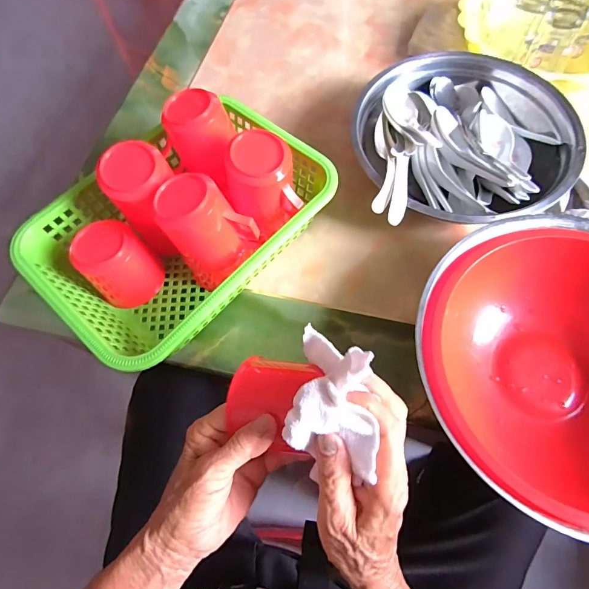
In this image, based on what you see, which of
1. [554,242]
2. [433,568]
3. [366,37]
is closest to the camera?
[554,242]

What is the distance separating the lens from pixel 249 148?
0.35m

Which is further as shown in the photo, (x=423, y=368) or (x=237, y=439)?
(x=423, y=368)

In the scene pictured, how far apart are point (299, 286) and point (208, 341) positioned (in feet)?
0.40

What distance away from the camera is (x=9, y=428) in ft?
2.77

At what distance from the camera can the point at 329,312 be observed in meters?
0.42

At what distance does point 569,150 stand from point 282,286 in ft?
1.19

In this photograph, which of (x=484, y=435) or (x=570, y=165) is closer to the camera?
(x=484, y=435)

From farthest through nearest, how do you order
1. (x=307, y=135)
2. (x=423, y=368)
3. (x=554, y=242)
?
(x=307, y=135) → (x=554, y=242) → (x=423, y=368)

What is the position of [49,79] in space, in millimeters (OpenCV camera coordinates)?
(-858, -757, 1362)

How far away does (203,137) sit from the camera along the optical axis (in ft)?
1.29

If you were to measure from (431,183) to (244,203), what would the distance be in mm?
221

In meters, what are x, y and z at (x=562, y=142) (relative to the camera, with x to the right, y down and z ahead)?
(0.315, -0.178, 0.421)

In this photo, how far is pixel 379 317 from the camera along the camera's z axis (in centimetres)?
41.2

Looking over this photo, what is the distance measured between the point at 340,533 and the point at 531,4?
2.099 feet

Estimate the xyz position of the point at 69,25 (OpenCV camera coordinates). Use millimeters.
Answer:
(-854, -1030, 1475)

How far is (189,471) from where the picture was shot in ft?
0.85

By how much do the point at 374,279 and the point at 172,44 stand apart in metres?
0.54

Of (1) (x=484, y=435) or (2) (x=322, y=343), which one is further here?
(1) (x=484, y=435)

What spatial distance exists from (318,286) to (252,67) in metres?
0.40

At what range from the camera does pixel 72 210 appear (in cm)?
41.9

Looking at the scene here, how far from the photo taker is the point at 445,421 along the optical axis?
0.971 ft

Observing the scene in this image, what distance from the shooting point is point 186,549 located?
0.845ft
